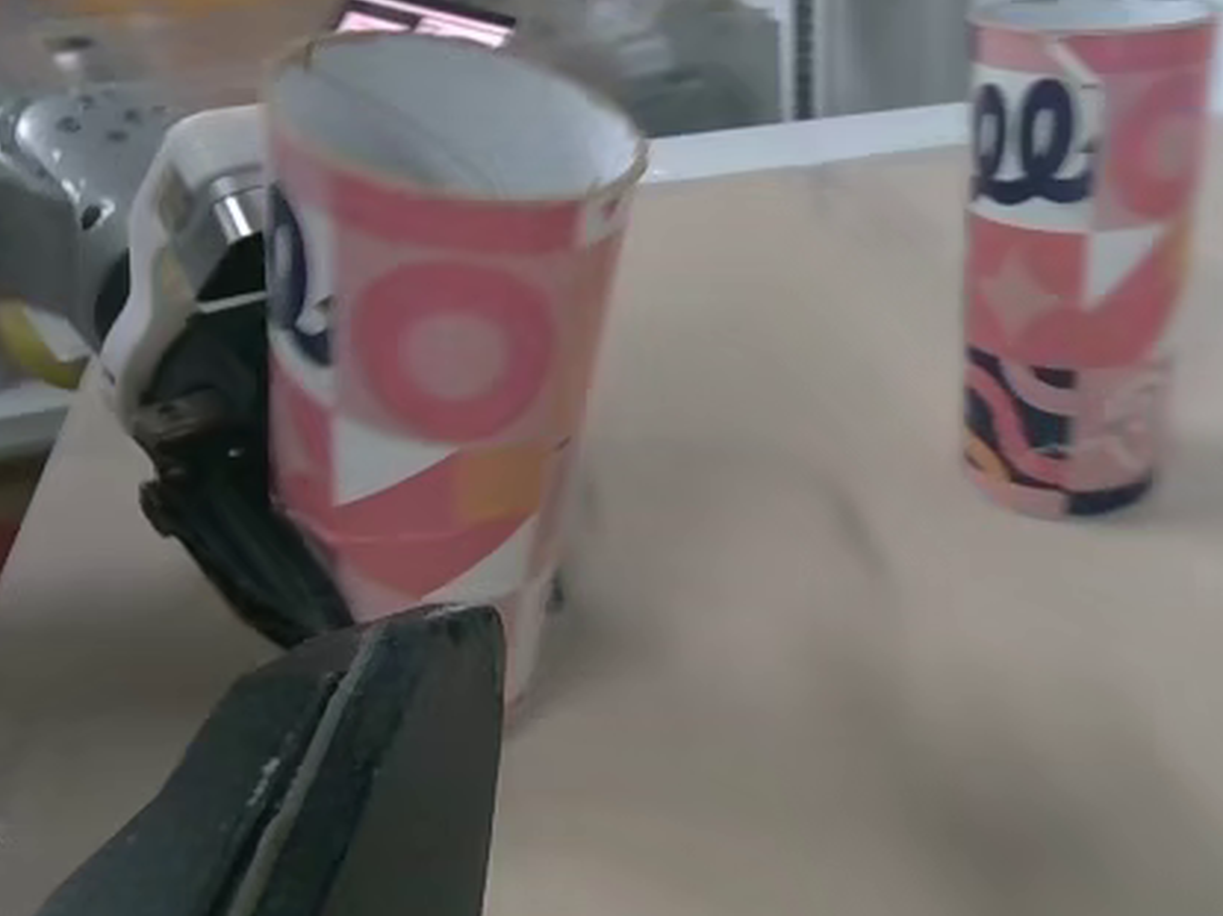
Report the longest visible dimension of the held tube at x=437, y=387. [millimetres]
124 millimetres
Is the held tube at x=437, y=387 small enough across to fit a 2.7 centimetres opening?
No
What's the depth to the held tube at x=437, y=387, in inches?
8.8 inches
